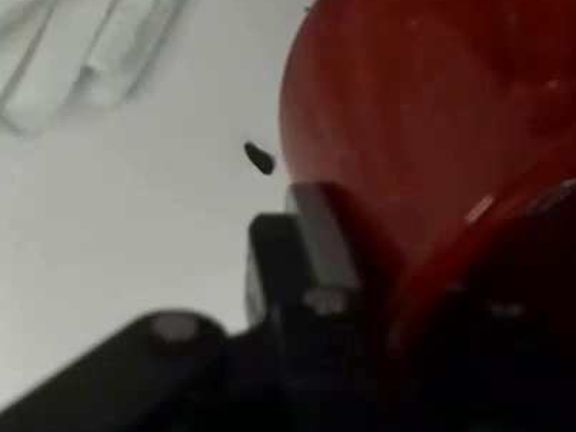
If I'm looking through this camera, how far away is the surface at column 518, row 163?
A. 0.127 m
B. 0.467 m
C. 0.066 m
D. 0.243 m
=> A. 0.127 m
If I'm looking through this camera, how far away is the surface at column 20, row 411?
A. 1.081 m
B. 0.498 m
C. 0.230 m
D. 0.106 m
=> D. 0.106 m
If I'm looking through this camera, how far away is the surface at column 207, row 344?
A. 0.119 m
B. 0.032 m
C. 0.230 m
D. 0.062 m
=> A. 0.119 m
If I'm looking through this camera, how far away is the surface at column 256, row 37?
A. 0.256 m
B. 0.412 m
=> A. 0.256 m
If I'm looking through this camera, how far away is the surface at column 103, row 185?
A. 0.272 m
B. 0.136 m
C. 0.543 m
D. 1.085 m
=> A. 0.272 m
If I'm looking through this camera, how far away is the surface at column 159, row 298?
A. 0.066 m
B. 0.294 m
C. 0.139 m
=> B. 0.294 m
